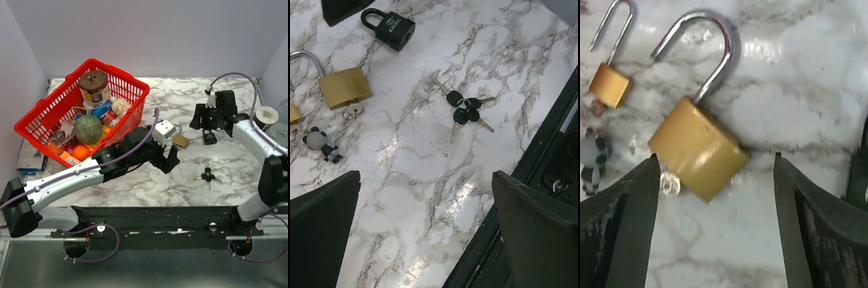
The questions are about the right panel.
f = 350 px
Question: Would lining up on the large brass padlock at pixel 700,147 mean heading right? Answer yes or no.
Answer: No.

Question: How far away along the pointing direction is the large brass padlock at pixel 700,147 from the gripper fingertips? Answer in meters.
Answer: Approximately 0.065 meters.

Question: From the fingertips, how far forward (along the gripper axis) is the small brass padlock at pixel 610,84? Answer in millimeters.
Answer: Approximately 117 millimeters.

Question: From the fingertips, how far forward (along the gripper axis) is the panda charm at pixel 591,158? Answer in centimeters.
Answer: The panda charm at pixel 591,158 is 7.4 centimeters ahead.

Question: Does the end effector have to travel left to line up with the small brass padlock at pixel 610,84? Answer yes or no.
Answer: Yes.

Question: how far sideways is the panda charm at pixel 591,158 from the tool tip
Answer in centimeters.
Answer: About 10.5 centimeters left.

